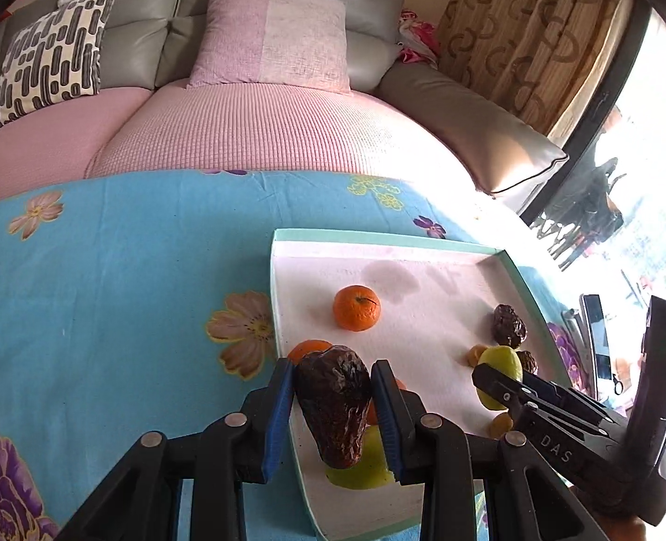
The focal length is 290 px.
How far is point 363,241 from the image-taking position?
26.6 centimetres

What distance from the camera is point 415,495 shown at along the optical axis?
0.15m

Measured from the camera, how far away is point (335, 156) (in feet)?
1.40

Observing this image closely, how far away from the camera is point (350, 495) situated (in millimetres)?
141

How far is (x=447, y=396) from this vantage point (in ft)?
0.67

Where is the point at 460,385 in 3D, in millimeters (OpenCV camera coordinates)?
(112, 98, 216)

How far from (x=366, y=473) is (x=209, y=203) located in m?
0.27

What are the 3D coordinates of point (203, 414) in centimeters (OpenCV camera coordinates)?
(-8.3, 9.0, 15.2)

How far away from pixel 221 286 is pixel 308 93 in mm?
540

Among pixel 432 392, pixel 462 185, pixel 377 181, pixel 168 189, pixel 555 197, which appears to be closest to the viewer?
pixel 432 392

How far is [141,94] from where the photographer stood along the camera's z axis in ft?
1.80

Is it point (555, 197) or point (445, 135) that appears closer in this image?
point (445, 135)

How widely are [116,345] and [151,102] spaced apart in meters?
0.57

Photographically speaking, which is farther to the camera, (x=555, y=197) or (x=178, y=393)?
(x=555, y=197)

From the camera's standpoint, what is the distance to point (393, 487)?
0.490 feet

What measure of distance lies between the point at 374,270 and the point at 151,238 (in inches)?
8.46

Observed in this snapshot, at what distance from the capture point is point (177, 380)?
6.32 inches

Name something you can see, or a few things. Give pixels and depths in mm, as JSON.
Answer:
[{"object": "blue floral cloth", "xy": [116, 289], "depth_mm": 183}, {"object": "dark wrinkled date", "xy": [332, 419], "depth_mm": 102}, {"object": "pink cover", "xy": [255, 126], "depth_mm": 403}]
